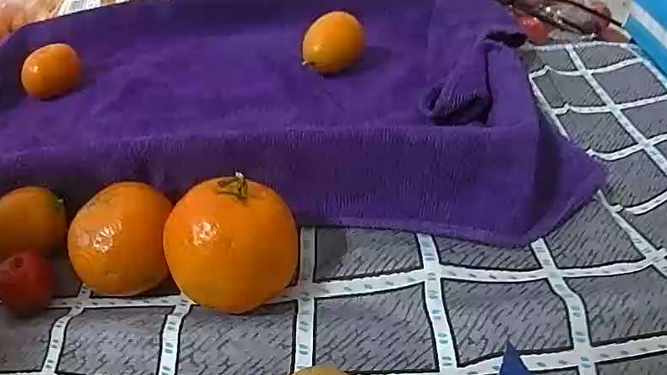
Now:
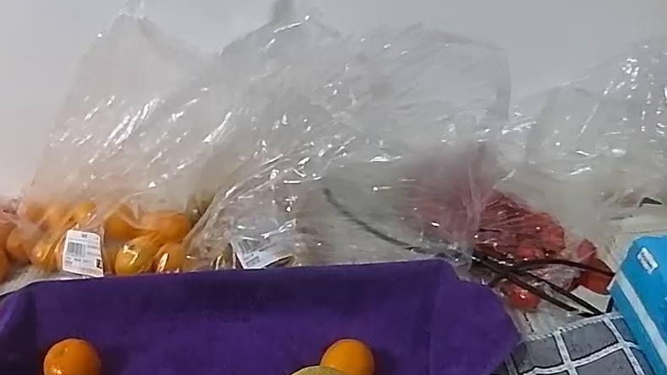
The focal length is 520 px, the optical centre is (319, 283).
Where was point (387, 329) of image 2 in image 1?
[383, 33]
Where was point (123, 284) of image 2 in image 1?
[115, 11]
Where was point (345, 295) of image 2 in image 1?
[340, 3]
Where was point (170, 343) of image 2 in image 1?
[156, 55]
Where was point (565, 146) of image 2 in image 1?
out of view
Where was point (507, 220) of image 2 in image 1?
out of view
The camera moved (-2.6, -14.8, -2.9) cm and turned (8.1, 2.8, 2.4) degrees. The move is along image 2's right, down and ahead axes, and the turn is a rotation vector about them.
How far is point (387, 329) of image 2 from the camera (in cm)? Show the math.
Match in image 1: (383, 33)
Lens distortion: too large to triangulate
Depth ≈ 35.0 cm
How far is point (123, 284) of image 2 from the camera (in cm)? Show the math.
Match in image 1: (115, 11)
Lens distortion: too large to triangulate
Depth ≈ 36.6 cm
